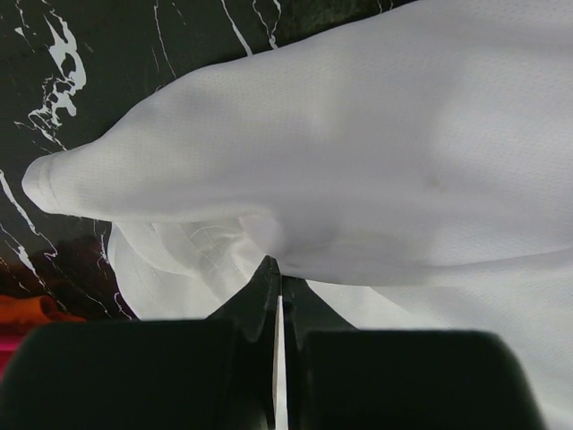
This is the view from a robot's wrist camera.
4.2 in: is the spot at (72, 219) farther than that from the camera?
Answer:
yes
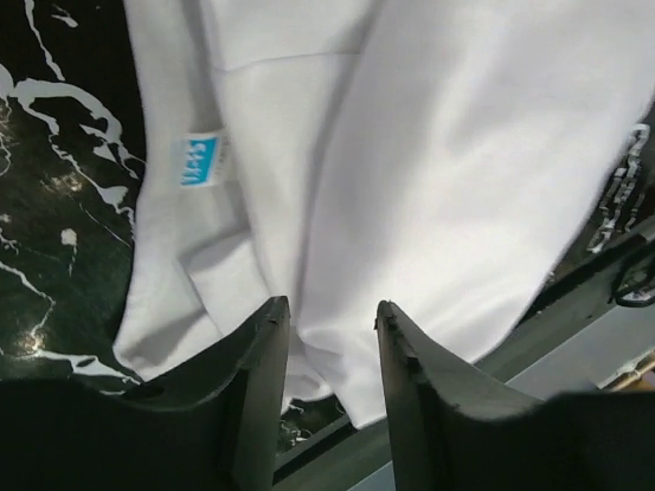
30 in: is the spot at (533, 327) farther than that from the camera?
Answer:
no
